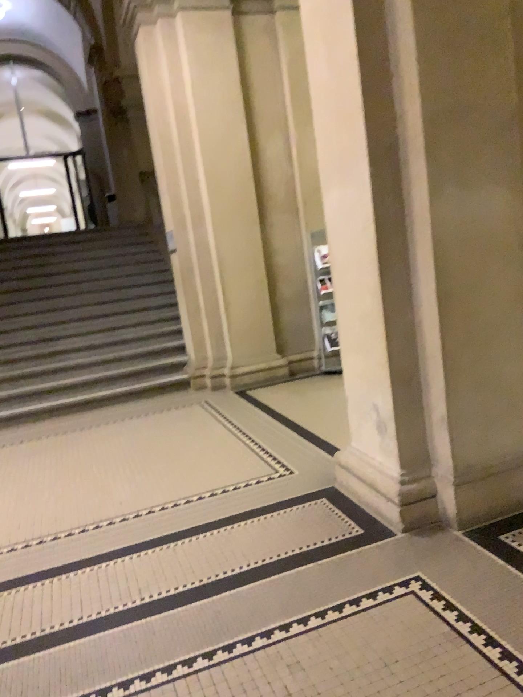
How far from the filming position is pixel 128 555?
119 inches

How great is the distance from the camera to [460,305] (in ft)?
9.12

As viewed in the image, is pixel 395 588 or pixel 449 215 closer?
pixel 395 588

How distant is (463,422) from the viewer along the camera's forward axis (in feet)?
9.41

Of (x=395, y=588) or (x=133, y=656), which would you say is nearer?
(x=133, y=656)

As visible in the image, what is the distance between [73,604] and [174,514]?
0.92 meters

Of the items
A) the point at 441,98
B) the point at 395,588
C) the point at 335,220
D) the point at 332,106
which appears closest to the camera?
the point at 395,588

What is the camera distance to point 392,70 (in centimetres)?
267

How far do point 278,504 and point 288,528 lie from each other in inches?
12.6

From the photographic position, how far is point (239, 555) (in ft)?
9.43

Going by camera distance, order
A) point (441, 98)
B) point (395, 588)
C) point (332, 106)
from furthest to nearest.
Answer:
point (332, 106) > point (441, 98) > point (395, 588)

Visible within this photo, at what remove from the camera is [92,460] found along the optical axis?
15.2 feet

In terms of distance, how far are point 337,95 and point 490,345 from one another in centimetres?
145

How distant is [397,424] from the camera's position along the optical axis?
116 inches

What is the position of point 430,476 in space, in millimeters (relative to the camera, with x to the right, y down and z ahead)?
(868, 692, 2953)

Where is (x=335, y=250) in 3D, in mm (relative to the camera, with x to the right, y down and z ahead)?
(416, -503, 3219)

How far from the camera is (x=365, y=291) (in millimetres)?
2982

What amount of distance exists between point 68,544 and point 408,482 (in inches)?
75.0

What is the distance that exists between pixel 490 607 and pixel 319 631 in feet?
2.21

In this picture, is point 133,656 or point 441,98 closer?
point 133,656

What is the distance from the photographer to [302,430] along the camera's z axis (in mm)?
4676

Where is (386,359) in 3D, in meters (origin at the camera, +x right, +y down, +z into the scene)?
(0.63, 0.09, 2.89)

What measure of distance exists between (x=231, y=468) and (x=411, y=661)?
2198 mm
